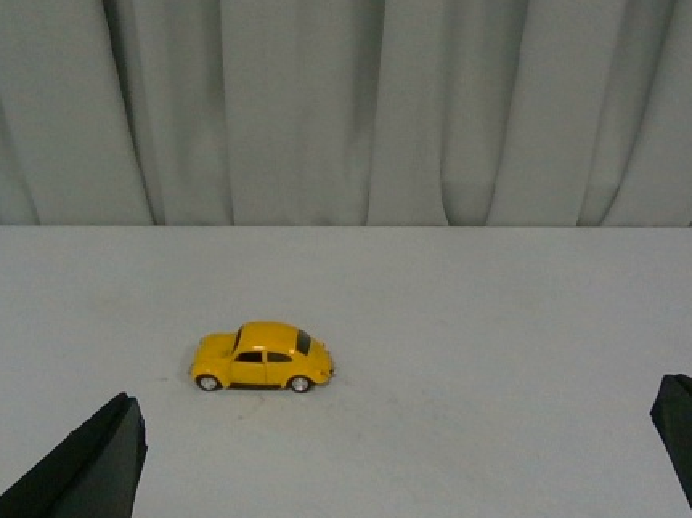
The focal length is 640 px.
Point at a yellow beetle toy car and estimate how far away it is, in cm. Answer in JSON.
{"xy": [272, 355], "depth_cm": 43.8}
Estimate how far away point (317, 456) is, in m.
0.420
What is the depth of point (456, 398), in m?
0.467
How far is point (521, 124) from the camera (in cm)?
59.7
